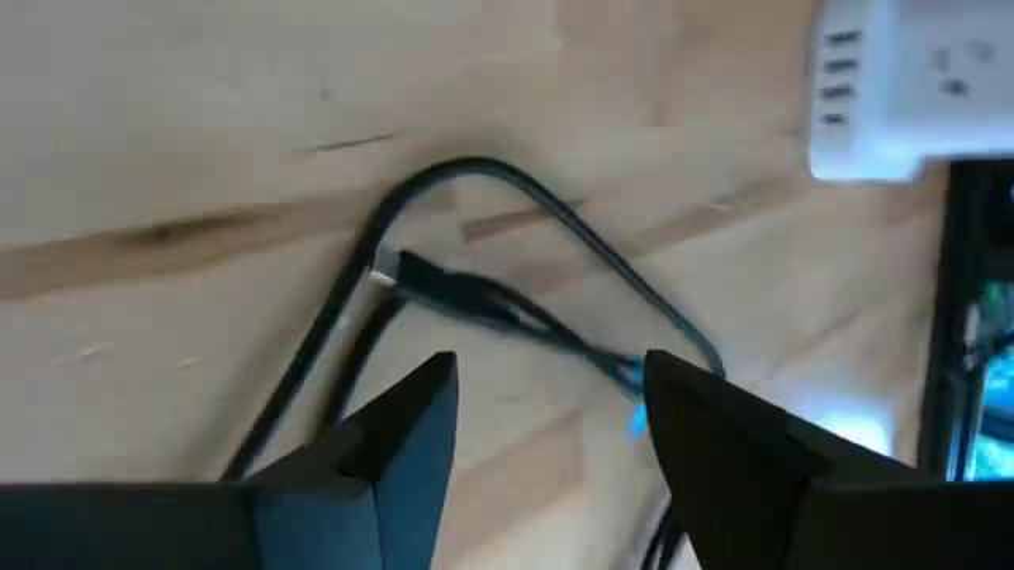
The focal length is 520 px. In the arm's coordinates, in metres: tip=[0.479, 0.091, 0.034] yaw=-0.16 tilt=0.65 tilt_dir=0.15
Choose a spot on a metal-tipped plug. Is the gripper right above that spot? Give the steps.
Metal-tipped plug: pixel (415, 276)
Where the gripper would land: (458, 331)
Gap right in the image ≈ -0.012 m
Gap up in the image ≈ 0.017 m
Image right, in the arm's axes = (cos(yaw), sin(yaw)) = (cos(-0.16), sin(-0.16)) = (0.987, -0.159)
Image up, in the arm's axes = (-sin(yaw), cos(yaw)) = (0.159, 0.987)
Move = gap right · image right + gap up · image up = -0.012 · (0.987, -0.159) + 0.017 · (0.159, 0.987) = (-0.009, 0.019) m
Target = tip + move = (0.479, 0.091) + (-0.009, 0.019) = (0.470, 0.110) m
Length of the move = √((-0.009)² + 0.019²) = 0.021 m
Lined up (within 0.02 m)? 0.021 ≥ 0.02, so no
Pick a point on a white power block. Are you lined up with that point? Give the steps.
White power block: pixel (910, 87)
Where the gripper would land: (458, 331)
Gap right in the image ≈ 0.193 m
Gap up in the image ≈ 0.082 m
Image right, in the arm's axes = (cos(yaw), sin(yaw)) = (cos(-0.16), sin(-0.16)) = (0.987, -0.159)
Image up, in the arm's axes = (-sin(yaw), cos(yaw)) = (0.159, 0.987)
Move = gap right · image right + gap up · image up = 0.193 · (0.987, -0.159) + 0.082 · (0.159, 0.987) = (0.204, 0.050) m
Target = tip + move = (0.479, 0.091) + (0.204, 0.050) = (0.683, 0.141) m
Length of the move = √(0.204² + 0.050²) = 0.210 m
Lined up (within 0.02 m)? 0.210 ≥ 0.02, so no
